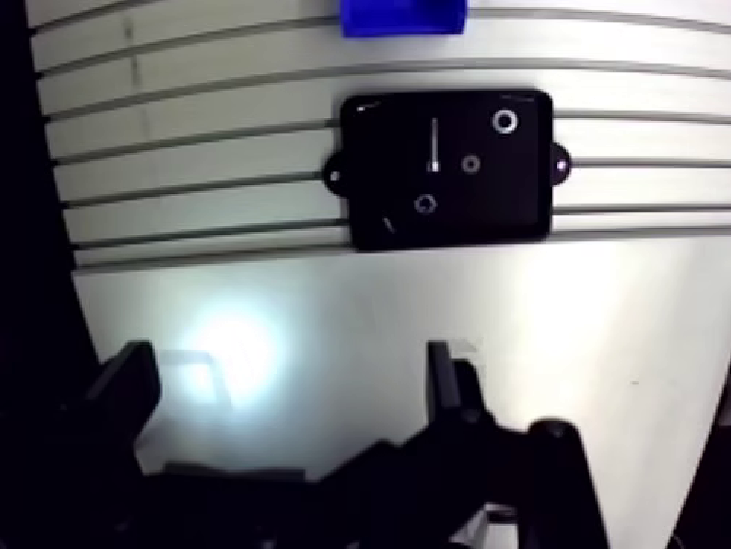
Relative to the camera, the spot at pixel <711, 338> sits at a depth of 59 centimetres.
Given the spot at pixel <231, 88> and the spot at pixel <552, 371>, the farther one from the lens is the spot at pixel <552, 371>.
The spot at pixel <162, 234> has a depth from the camera of 58 centimetres.
